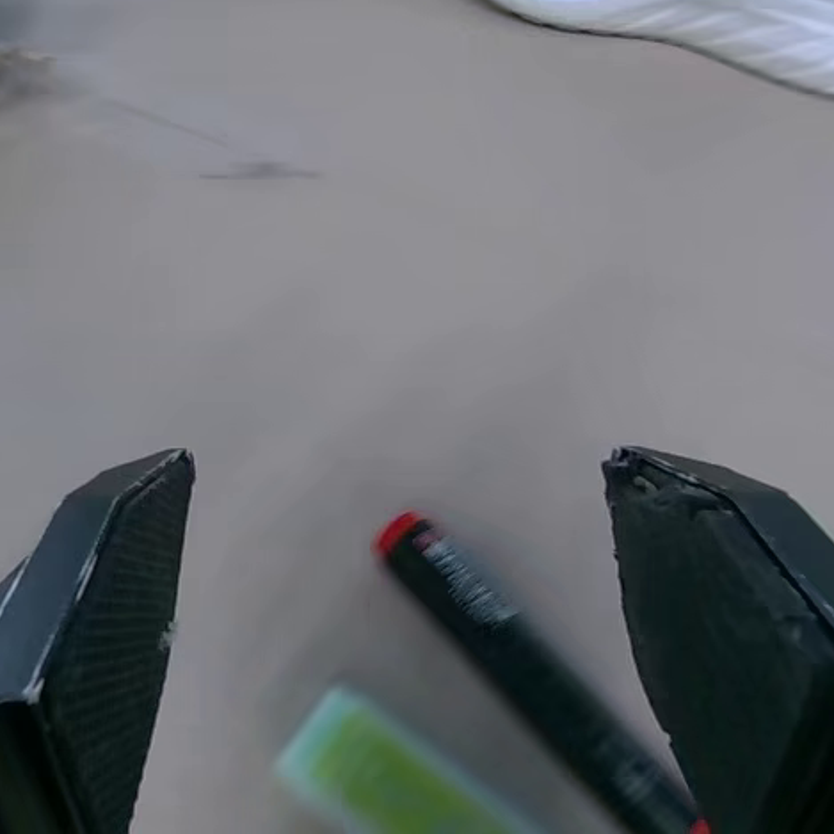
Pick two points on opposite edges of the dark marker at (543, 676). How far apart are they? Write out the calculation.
Actual size ~ 1.5 cm
Opposite edges: (512, 706), (562, 660)
Apparent size = sqrt((562 - 512)**2 + (706 - 660)**2) = 68 px
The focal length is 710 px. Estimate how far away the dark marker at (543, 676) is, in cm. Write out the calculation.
Distance = focal length * actual size / apparent size = 710 * 1.5 / 68 = 15.7 cm
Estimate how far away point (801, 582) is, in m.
0.062
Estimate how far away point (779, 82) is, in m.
0.304
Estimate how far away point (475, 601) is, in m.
0.157
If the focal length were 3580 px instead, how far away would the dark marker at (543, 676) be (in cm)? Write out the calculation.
Distance = focal length * actual size / apparent size = 3580 * 1.5 / 68 = 79.0 cm
